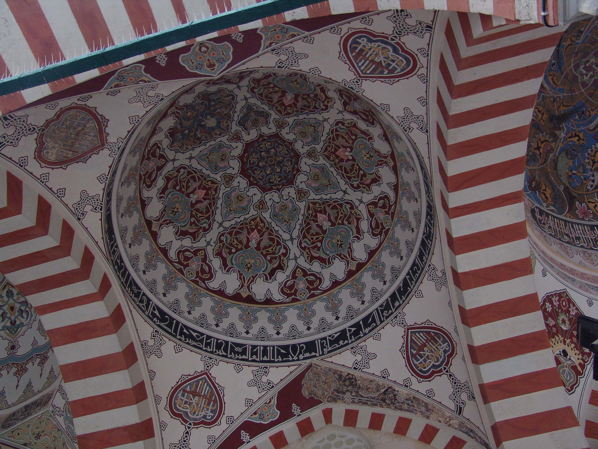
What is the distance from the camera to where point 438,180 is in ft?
15.8

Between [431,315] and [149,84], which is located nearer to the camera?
[149,84]

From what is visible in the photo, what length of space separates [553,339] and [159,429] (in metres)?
4.28

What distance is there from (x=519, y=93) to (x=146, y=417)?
4.79 metres

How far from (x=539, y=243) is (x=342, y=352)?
2.49 m

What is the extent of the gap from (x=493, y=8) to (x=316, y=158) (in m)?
3.54

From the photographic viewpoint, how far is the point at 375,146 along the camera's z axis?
577 centimetres

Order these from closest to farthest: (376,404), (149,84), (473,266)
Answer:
1. (149,84)
2. (473,266)
3. (376,404)

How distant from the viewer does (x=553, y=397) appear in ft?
15.9

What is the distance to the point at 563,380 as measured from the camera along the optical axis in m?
5.43

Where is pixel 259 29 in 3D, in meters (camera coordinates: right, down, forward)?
(-0.29, -1.42, 3.80)

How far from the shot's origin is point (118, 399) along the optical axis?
538cm

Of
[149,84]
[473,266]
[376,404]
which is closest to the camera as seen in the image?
[149,84]

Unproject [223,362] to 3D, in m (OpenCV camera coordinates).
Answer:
(-0.85, 1.55, 5.85)

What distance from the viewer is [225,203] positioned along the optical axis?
6.30 m

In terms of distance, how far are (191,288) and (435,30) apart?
379 cm

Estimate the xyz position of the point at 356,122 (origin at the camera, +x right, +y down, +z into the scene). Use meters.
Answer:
(0.63, -1.11, 5.68)

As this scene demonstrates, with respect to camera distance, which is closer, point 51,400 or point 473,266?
point 473,266

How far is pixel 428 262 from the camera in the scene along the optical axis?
5.48m

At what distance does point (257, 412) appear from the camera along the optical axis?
5.78m

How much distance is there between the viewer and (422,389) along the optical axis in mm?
5570

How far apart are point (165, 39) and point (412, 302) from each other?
3.85 meters
